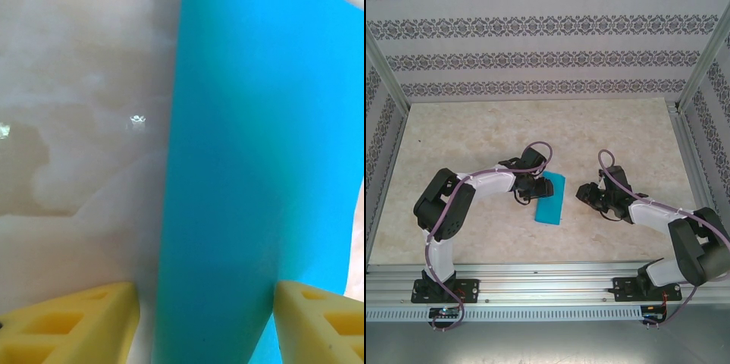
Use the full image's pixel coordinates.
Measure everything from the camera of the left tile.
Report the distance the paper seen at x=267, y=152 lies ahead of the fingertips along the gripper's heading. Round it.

2 cm.

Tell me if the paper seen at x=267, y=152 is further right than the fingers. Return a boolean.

True

